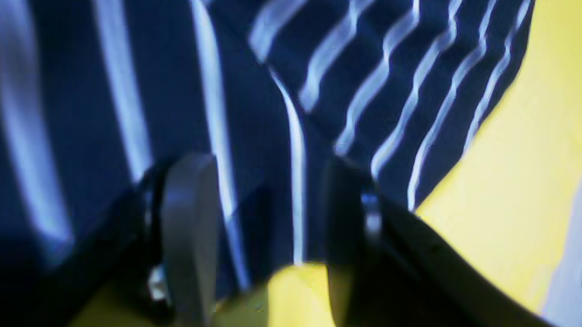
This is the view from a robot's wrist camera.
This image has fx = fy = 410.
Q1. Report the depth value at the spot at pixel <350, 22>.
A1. Estimated at 179 millimetres.

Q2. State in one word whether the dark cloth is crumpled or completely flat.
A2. Crumpled

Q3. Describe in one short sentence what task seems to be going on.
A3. The gripper seems to be handling or folding a striped cloth.

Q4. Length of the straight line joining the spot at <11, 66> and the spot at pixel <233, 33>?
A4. Somewhere around 68 millimetres.

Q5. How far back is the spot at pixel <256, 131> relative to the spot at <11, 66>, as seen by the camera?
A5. Around 46 millimetres deeper.

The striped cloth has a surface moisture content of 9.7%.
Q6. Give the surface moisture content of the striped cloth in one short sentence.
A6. The striped cloth has a surface moisture content of 9.7%.

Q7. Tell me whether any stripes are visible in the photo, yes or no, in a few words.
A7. Yes, stripes are visible.

